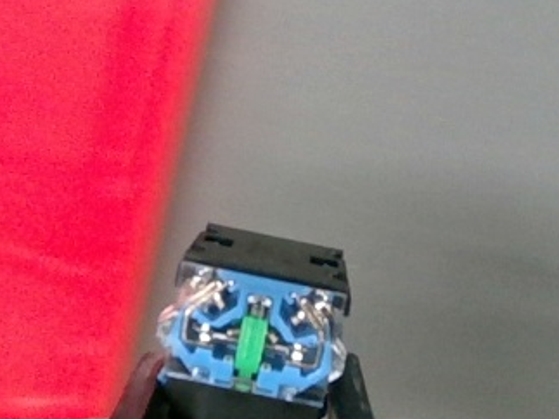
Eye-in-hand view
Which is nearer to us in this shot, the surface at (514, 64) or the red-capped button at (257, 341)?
The red-capped button at (257, 341)
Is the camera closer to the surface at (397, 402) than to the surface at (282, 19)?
No
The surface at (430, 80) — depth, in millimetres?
313 mm
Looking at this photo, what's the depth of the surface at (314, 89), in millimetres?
319 mm
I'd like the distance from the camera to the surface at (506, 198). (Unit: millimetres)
326 mm
